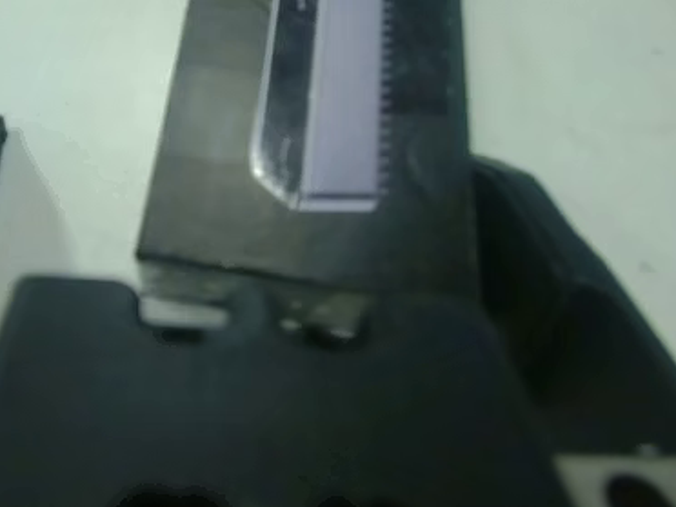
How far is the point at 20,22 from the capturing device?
0.118 metres

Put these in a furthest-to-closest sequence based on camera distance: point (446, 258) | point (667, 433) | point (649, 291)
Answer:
point (649, 291)
point (446, 258)
point (667, 433)

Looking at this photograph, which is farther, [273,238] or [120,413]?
[273,238]

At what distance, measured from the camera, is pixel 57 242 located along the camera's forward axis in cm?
10.9

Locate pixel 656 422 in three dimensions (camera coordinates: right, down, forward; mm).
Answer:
(36, 19, 75)

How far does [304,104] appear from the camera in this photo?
0.318 feet

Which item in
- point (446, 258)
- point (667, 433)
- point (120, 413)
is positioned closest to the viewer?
point (120, 413)

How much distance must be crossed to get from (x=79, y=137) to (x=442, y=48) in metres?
0.082

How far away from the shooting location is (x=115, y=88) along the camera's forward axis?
0.121m

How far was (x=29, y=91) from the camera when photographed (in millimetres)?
115

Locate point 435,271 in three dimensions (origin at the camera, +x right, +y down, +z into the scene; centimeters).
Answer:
(1.5, 0.3, 9.3)

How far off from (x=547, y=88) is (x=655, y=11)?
4.6 cm

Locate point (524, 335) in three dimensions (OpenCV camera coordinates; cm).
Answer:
(2.7, 1.2, 9.1)

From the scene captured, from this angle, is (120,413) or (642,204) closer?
(120,413)

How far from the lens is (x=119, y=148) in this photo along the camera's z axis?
11.8cm

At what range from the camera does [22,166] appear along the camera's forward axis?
111mm

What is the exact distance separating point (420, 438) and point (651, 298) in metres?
0.110

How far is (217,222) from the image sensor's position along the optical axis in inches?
3.45

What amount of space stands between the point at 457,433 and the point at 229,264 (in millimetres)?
45

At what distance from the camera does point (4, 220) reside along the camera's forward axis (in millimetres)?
107

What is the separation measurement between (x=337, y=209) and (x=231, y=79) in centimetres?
3.1

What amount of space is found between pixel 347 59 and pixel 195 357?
0.232 ft

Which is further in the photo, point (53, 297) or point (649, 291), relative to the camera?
point (649, 291)
